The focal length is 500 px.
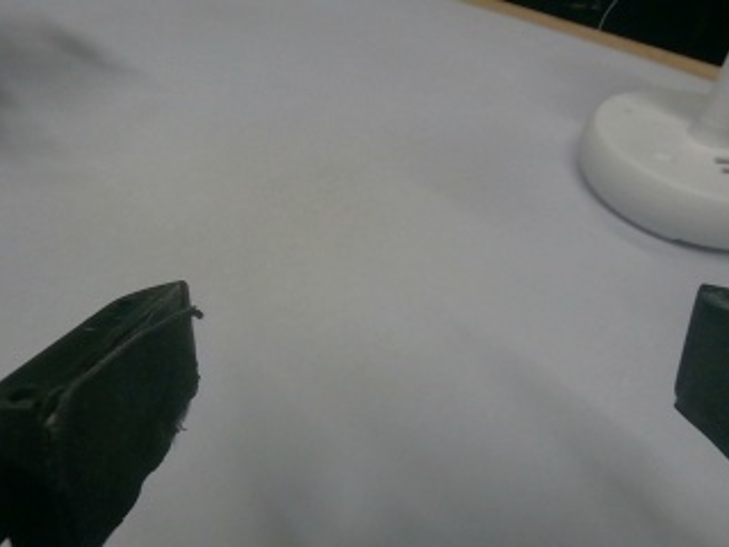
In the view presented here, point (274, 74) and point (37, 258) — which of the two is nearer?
point (37, 258)

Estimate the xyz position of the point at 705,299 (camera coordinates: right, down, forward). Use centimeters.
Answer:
(5.6, 0.4, 7.9)

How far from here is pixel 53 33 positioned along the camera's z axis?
1.281 ft

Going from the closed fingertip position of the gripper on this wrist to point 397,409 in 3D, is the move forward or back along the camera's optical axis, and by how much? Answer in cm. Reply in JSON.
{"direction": "forward", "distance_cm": 5.3}

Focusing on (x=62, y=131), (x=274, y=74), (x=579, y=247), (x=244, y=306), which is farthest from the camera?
(x=274, y=74)

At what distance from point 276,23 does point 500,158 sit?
0.839 ft

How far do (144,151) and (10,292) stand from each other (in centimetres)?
10.8

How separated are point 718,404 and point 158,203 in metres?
0.233

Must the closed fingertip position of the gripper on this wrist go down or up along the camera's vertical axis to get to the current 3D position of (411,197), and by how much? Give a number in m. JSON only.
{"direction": "up", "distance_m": 0.045}

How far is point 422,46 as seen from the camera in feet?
1.293

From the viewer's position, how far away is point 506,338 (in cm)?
18.6

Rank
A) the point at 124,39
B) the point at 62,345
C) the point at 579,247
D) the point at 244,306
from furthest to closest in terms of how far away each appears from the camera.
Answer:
1. the point at 124,39
2. the point at 579,247
3. the point at 244,306
4. the point at 62,345

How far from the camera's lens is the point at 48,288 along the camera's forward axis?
0.201m

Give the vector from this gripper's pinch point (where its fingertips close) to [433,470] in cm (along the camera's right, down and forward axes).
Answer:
(0.8, 5.4, 3.8)

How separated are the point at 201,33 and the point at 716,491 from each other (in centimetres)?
43.6

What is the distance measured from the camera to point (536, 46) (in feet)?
1.326

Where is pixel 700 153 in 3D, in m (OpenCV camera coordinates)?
(0.161, -0.057, 0.229)

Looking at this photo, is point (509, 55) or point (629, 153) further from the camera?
point (509, 55)

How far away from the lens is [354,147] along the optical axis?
0.282m

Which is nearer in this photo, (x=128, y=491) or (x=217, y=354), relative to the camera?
(x=128, y=491)

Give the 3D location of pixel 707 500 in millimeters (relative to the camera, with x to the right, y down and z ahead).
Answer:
(103, 68, 143)

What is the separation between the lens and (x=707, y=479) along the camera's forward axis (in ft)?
0.483

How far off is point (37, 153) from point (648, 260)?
313 mm

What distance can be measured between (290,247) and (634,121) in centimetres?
18.8

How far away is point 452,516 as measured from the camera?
140mm

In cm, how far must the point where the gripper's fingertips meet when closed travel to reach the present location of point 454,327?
8.2

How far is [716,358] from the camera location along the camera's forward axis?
7.7cm
